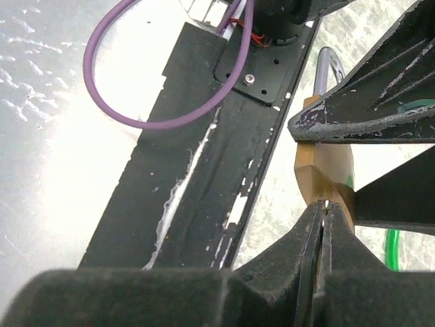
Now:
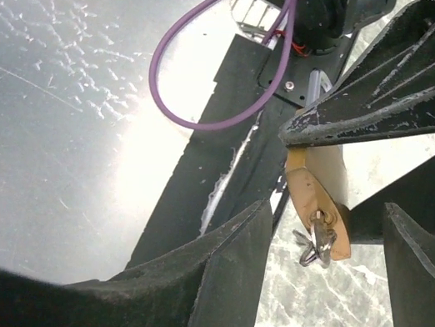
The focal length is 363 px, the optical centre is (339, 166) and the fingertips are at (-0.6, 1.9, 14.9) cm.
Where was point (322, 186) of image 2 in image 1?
[330, 180]
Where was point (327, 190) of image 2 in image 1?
[334, 183]
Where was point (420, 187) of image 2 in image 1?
[423, 174]
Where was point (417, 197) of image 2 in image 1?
[420, 185]
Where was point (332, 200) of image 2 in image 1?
[338, 192]
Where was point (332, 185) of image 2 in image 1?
[339, 181]
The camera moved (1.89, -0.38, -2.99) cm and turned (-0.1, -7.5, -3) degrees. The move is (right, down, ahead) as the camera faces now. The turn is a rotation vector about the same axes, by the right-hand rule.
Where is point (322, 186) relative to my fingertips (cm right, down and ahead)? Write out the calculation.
Same point in image 1: (330, 180)
Lens distortion: small
With the camera's turn undone = (330, 180) rotated by (0.1, 7.5, 3) degrees = (377, 180)
Shift in x = 377 − 322 = 55 px
Pixels from centre = 377 − 339 = 38 px
Depth = (focal length × move right − pixels from centre × move ahead) / shift = (363 × 1.89 − 38 × (-2.99)) / 55 = (686.07 − (-113.62)) / 55 = 799.69 / 55 = 14.5 cm
Right of the camera = (x − centre x) × depth / focal length = (322 − 339) × 14.5 / 363 = -0.7 cm
Down from the camera = (y − centre y) × depth / focal length = (186 − 166) × 14.5 / 363 = 0.8 cm
From the fingertips = (right, down, depth) − fingertips = (-0.7, 0.8, 14.5) − (-0.6, 1.9, 14.9) = (-0.1, -1.1, -0.4) cm
Between the fingers? maybe
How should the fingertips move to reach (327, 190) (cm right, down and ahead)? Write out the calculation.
Same point in image 1: (334, 183)
Lens distortion: small
With the camera's turn undone = (334, 183) rotated by (0.1, 7.5, 3) degrees = (381, 183)
Shift in x = 381 − 327 = 54 px
Pixels from centre = 381 − 339 = 42 px
Depth = (focal length × move right − pixels from centre × move ahead) / shift = (363 × 1.89 − 42 × (-2.99)) / 54 = (686.07 − (-125.58)) / 54 = 811.65 / 54 = 15.0 cm
Right of the camera = (x − centre x) × depth / focal length = (327 − 339) × 15.0 / 363 = -0.5 cm
Down from the camera = (y − centre y) × depth / focal length = (190 − 166) × 15.0 / 363 = 1.0 cm
From the fingertips = (right, down, depth) − fingertips = (-0.5, 1.0, 15.0) − (-0.6, 1.9, 14.9) = (0.1, -0.9, 0.1) cm
Between the fingers? maybe
